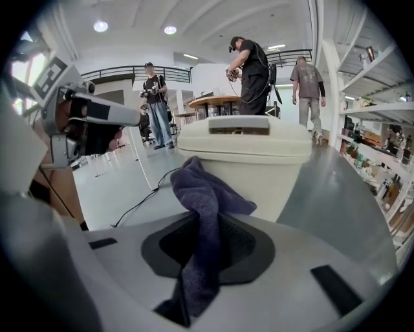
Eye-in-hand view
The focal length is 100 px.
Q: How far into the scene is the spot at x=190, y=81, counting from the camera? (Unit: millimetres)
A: Approx. 4692 millimetres
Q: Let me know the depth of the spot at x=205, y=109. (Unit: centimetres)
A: Approx. 150.7 centimetres
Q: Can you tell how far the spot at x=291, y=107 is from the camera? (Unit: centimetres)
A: Approx. 348.7 centimetres
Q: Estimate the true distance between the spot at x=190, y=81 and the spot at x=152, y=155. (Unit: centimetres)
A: Approx. 554.0 centimetres
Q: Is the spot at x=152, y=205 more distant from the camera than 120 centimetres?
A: Nope
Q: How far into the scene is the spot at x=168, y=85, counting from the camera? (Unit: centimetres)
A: Approx. 401.1 centimetres
